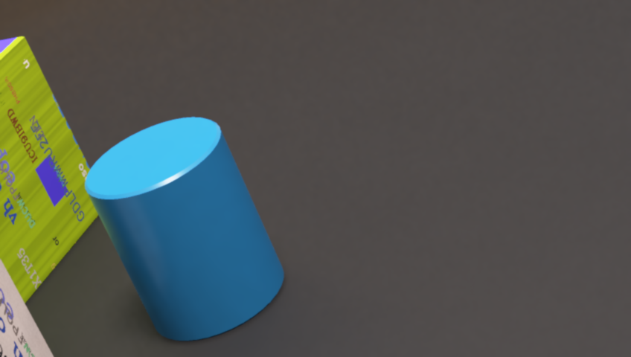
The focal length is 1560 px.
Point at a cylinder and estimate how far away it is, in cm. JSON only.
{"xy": [186, 228], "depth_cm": 59.5}
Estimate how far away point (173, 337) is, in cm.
62.4
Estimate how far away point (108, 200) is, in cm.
59.4
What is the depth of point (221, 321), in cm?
61.4
